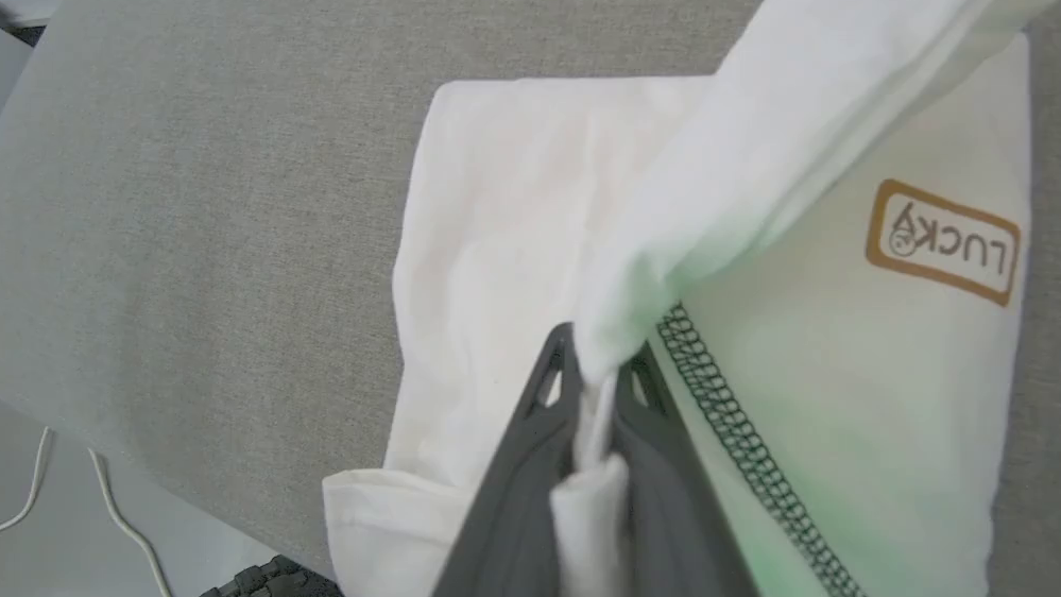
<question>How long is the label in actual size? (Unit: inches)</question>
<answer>1.6in</answer>
